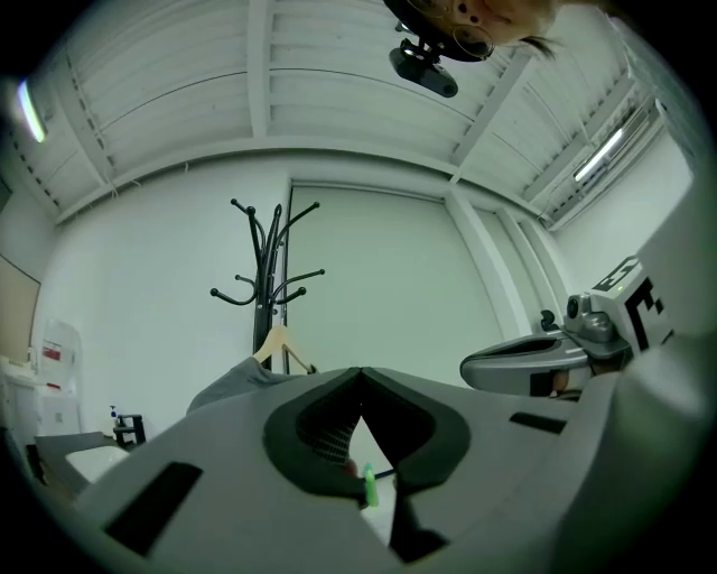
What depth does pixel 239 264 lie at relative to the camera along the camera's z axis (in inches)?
30.99

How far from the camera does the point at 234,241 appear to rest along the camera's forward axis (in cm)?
83.5

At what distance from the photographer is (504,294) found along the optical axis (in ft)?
3.843

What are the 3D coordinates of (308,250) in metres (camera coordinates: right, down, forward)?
(-0.341, -0.240, 1.114)

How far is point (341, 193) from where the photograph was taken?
1.433 meters

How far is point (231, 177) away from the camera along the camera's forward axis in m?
1.034

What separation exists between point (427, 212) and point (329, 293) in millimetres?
1331

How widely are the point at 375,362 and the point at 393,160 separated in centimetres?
189.9

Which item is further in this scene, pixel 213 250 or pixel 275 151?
pixel 275 151

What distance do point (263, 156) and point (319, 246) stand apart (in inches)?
42.88

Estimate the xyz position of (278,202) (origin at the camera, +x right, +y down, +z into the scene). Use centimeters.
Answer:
(-53.7, -55.9, 100.4)

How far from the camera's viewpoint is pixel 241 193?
984 mm

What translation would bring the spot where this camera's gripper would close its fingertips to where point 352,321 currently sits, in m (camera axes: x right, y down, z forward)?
(-0.045, 0.156, 0.869)

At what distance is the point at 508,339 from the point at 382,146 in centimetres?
202.5

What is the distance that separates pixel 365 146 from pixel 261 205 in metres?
1.056

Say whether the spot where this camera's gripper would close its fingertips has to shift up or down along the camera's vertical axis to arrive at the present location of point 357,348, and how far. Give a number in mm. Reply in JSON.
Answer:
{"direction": "down", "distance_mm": 300}

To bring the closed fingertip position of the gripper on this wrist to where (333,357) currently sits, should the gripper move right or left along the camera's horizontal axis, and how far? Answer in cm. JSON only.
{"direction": "left", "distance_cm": 14.6}

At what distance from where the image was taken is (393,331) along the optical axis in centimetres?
100.5

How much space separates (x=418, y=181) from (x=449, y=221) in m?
0.543

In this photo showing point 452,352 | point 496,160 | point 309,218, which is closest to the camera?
point 452,352

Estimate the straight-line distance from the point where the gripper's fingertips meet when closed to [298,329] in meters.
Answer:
0.875

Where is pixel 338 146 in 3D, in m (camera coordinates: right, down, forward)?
(-0.174, -1.229, 1.236)

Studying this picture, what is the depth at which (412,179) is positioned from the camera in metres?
1.514

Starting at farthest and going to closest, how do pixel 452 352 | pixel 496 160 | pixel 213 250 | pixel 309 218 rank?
1. pixel 496 160
2. pixel 309 218
3. pixel 452 352
4. pixel 213 250

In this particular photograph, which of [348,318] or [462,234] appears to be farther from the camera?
[462,234]

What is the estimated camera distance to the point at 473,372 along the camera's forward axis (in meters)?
0.149

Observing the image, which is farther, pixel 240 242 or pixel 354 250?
pixel 354 250
